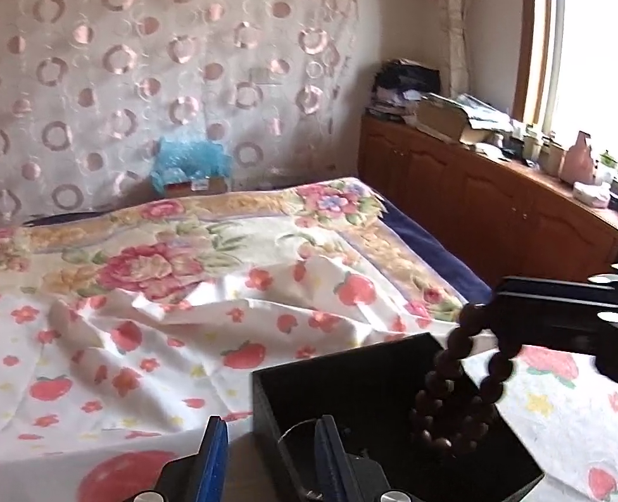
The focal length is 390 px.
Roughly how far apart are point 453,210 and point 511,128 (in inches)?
20.58

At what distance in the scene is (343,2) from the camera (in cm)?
178.6

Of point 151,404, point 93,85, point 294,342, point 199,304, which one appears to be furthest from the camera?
point 93,85

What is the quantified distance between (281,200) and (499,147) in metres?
1.054

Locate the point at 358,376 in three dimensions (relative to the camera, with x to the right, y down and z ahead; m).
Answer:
(0.032, 0.079, 0.236)

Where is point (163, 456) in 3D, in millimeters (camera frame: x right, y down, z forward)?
(-90, 125, 205)

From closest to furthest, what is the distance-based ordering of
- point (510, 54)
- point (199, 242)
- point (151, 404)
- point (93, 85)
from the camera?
point (151, 404), point (199, 242), point (93, 85), point (510, 54)

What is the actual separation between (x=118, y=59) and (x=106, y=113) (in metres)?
0.268

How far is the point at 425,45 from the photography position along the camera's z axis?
2006 millimetres

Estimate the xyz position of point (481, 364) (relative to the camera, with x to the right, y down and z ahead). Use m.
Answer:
(0.155, 0.094, 0.311)

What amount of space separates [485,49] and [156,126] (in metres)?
1.732

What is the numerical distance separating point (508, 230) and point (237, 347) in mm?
1205

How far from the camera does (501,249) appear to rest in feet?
4.746

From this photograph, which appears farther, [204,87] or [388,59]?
[388,59]

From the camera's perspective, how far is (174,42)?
1582 millimetres

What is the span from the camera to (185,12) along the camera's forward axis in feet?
5.014

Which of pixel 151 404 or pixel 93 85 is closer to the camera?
pixel 151 404

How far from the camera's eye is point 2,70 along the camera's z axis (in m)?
1.220

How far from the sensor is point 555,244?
47.70 inches

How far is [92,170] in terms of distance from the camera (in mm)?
1654

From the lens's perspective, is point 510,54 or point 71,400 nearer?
point 71,400

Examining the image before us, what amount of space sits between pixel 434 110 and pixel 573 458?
1723mm

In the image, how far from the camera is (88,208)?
5.635 ft
